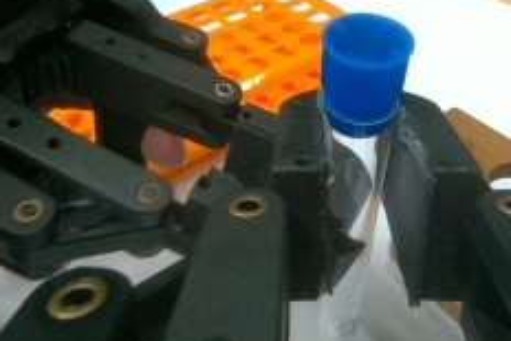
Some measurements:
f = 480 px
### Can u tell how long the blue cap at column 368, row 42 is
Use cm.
1.9

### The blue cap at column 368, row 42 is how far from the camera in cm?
7.3

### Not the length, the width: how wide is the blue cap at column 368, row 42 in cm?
1.2

